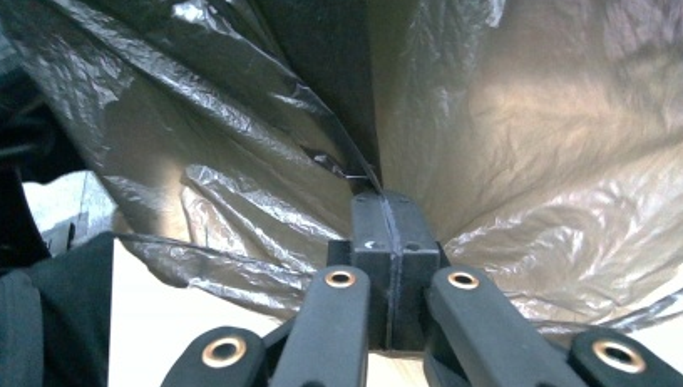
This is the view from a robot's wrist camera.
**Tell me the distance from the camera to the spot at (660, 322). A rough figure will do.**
about 18 centimetres

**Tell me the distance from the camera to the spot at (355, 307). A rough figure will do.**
about 6 centimetres

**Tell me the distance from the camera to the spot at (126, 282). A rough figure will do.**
about 25 centimetres

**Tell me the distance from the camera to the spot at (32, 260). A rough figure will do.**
about 48 centimetres

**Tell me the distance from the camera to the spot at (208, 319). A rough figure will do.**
about 22 centimetres

